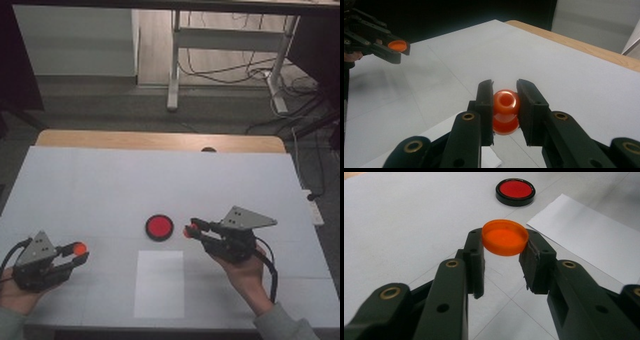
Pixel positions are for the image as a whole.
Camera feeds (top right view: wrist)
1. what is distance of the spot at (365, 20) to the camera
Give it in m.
around 0.262 metres
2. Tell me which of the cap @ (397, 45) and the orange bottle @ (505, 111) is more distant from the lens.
the cap
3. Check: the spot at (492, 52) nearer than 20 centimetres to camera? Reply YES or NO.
NO
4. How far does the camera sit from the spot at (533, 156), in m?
around 0.190 metres
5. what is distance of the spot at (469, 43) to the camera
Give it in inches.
around 17.9 inches
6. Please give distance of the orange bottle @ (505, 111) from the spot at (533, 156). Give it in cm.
around 13.2 centimetres
